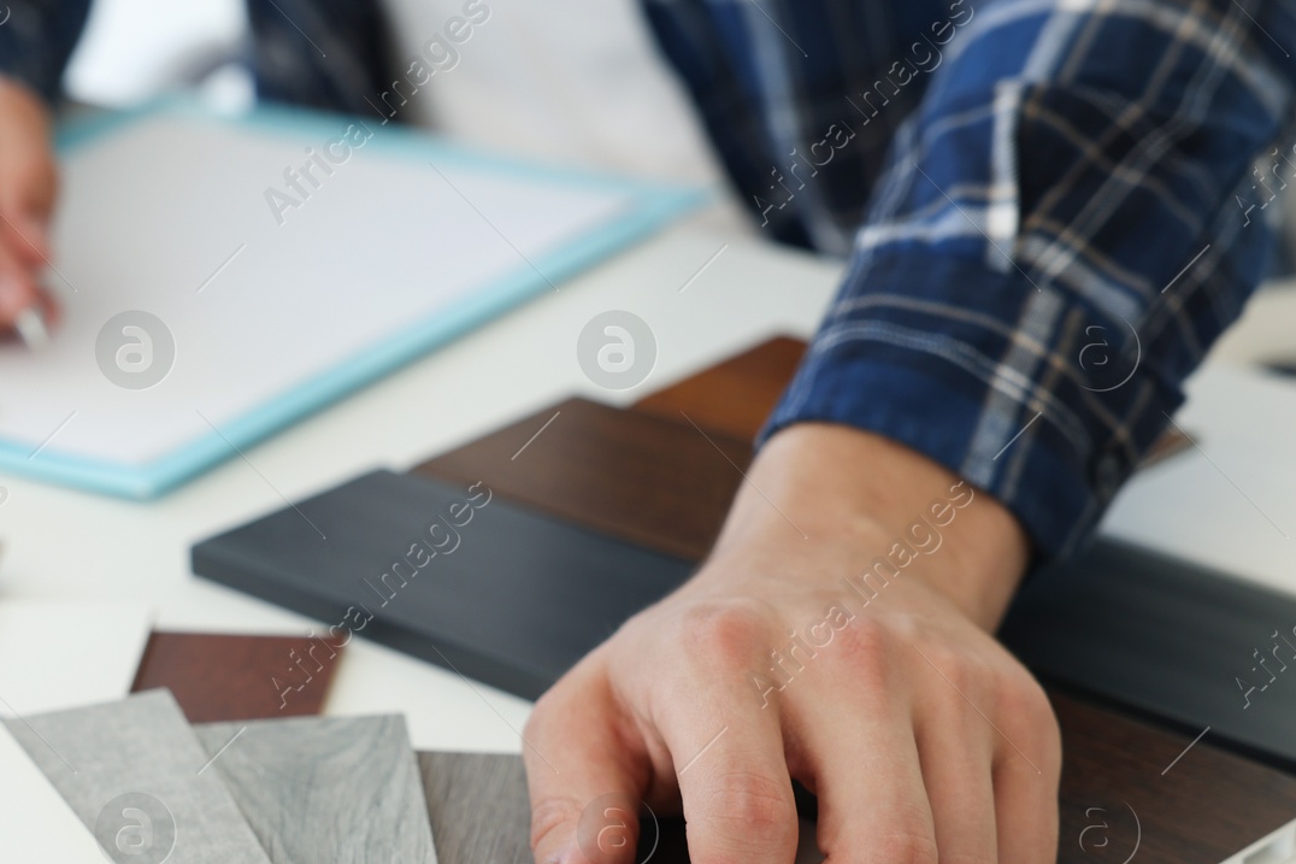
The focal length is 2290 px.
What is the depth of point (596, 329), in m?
0.73
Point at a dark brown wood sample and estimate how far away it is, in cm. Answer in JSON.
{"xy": [611, 474], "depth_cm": 62.3}
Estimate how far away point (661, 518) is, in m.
0.60
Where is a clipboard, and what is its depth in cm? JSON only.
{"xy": [200, 264], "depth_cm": 75.1}
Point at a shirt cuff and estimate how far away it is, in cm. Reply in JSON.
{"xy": [987, 383], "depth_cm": 56.0}
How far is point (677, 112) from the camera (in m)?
0.85
